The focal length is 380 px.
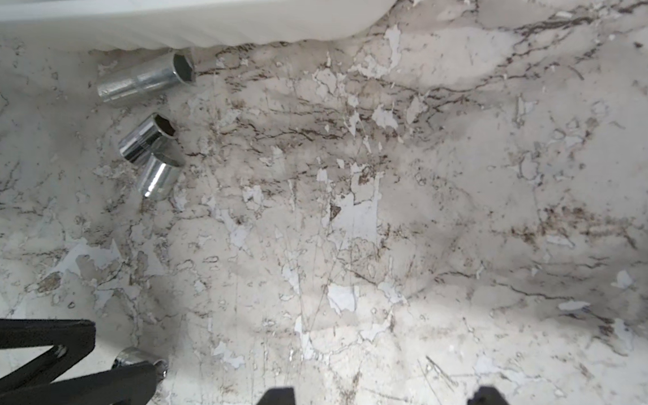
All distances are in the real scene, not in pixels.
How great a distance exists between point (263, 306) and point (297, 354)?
2.8 cm

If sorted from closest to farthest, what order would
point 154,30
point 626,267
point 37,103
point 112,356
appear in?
point 626,267 < point 154,30 < point 112,356 < point 37,103

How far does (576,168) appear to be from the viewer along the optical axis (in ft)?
0.49

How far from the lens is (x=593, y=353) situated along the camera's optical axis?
0.483ft

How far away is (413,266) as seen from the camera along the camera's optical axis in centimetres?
17.3

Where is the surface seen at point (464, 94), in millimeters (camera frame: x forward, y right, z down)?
(166, 64, -46)

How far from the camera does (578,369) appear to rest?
0.489 feet

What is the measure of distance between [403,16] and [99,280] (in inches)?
8.34

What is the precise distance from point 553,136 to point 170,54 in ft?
0.61

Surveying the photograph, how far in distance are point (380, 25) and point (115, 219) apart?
6.86 inches

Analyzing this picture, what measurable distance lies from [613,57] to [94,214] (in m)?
0.27

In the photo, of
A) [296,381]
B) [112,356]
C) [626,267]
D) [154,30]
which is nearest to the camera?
[626,267]

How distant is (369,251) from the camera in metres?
0.18

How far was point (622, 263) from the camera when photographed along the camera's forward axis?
0.472 ft

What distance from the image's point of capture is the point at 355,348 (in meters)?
0.18

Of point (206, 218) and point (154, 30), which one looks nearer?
point (154, 30)

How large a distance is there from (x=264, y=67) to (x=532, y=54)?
129mm

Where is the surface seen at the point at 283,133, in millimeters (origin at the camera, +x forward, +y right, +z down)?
(195, -19, -32)

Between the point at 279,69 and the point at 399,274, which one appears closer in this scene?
the point at 399,274

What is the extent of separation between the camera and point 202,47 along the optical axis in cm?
21.2

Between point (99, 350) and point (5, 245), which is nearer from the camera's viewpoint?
point (99, 350)

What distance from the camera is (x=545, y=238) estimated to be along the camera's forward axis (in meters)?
0.15

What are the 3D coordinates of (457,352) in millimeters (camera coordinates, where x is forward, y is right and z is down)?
(166, 61, 63)
